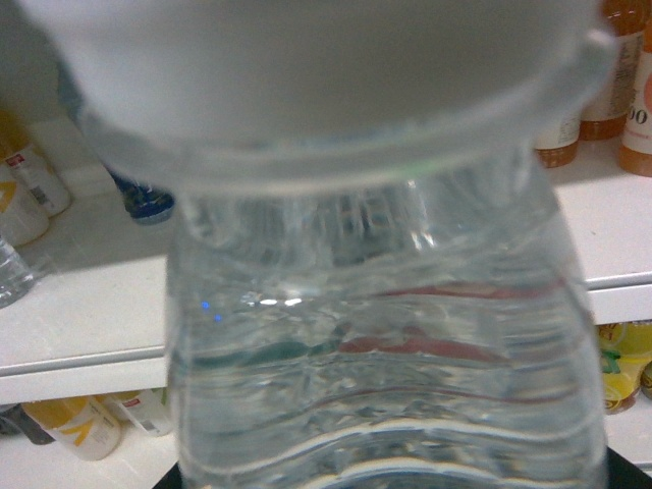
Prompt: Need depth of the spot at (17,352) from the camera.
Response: 37.8 centimetres

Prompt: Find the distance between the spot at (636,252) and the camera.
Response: 30.7 centimetres

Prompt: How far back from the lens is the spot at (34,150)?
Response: 58.6 centimetres

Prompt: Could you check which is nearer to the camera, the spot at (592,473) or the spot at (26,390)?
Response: the spot at (592,473)

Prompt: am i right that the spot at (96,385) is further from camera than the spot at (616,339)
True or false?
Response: false

